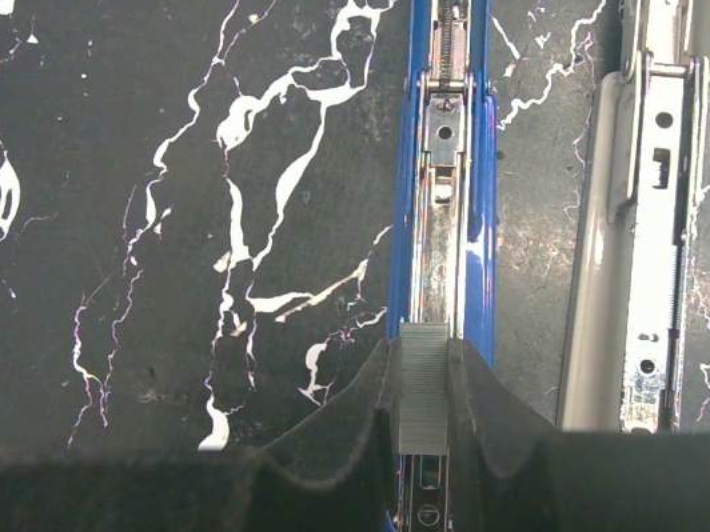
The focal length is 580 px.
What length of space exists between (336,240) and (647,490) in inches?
6.61

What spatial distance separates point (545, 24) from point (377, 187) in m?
0.080

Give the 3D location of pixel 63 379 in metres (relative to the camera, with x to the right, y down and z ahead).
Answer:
(-0.099, 0.039, 0.213)

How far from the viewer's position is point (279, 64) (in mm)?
209

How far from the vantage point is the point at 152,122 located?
8.51 inches

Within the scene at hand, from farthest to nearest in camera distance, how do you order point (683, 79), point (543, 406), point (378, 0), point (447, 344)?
point (378, 0)
point (543, 406)
point (683, 79)
point (447, 344)

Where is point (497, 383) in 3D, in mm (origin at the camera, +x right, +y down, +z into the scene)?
(27, 23, 108)

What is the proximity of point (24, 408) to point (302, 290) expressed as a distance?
4.15 inches

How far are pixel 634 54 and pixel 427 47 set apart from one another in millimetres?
61

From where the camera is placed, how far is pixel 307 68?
20.7 centimetres

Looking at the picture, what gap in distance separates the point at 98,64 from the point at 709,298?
0.227 meters

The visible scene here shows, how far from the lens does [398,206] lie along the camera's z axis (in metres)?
0.186

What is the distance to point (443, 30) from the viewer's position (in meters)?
0.175

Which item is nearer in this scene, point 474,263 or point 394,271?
point 474,263

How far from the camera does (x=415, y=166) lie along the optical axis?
0.550 feet

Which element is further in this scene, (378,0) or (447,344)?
(378,0)

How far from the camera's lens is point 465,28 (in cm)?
17.4

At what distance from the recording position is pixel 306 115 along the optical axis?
0.205m

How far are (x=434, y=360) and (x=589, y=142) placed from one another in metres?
0.095

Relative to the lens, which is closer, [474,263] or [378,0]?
[474,263]

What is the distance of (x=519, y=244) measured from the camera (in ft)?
0.611

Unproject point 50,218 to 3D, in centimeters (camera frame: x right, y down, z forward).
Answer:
(-10.7, -1.7, 22.0)

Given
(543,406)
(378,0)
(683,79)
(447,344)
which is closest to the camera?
(447,344)
